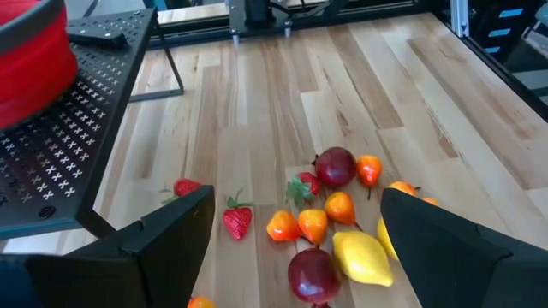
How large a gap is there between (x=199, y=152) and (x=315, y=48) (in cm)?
33.6

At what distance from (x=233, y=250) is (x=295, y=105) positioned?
25.4 centimetres

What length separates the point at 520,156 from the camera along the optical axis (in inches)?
13.99

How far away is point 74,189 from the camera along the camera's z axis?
20.1 centimetres

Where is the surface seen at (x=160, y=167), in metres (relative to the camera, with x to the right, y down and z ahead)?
(-0.164, 0.015, 0.394)

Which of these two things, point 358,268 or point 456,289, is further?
point 358,268

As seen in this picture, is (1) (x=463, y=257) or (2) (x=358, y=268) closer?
(1) (x=463, y=257)

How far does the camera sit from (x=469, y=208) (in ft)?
1.04

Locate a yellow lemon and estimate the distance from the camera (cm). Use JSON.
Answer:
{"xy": [360, 258], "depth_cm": 25.4}

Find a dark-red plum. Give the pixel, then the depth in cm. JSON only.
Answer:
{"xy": [312, 274], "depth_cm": 24.5}

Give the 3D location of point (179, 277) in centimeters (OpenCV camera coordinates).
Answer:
(-2.7, 3.4, 7.6)

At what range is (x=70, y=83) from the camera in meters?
0.27

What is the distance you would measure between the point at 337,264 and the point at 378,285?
0.05m

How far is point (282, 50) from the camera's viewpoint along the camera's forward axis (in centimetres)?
57.5

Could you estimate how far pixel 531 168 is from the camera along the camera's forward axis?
0.34m

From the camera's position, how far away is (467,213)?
313 millimetres

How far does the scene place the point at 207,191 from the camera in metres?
0.10

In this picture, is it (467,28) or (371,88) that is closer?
(371,88)

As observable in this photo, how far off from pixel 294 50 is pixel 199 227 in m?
0.55
